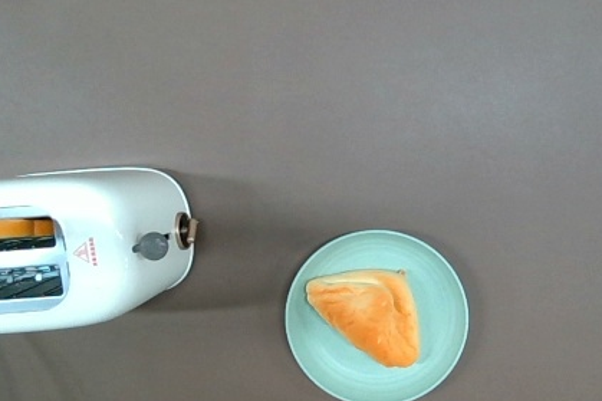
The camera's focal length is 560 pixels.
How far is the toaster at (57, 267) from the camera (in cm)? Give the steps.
True size ≈ 13.2 cm
Edges: (50, 173), (62, 328)
Size in pixels = √((62 − 50)² + (328 − 173)²) = 155 px
Depth = focal length × true size ÷ size in pixels = 560 × 13.2 ÷ 155 = 47.7 cm
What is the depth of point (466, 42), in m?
0.590
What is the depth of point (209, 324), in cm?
63.0
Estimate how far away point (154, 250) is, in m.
0.471
